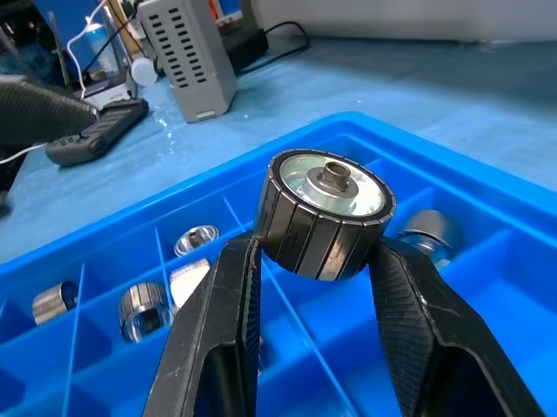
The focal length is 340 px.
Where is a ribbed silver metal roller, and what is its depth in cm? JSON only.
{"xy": [325, 208], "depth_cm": 8.3}
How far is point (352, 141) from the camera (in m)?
0.270
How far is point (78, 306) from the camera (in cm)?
20.4
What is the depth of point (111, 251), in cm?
24.3
